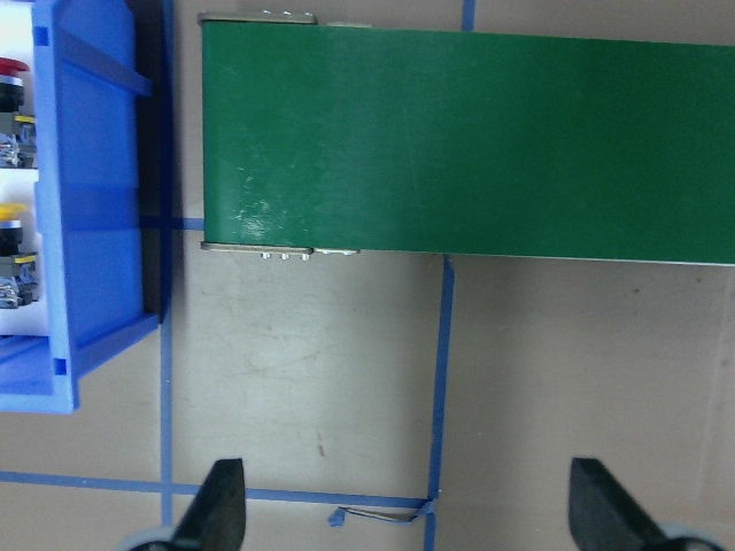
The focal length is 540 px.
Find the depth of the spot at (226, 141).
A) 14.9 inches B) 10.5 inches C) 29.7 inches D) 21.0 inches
A
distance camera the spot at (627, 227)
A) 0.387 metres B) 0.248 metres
A
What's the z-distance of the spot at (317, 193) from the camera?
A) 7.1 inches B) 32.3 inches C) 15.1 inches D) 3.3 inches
C
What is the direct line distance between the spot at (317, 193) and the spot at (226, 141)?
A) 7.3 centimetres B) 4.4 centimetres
A
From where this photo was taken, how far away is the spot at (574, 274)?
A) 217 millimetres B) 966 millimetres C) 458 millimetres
C
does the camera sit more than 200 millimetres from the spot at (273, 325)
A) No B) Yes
B
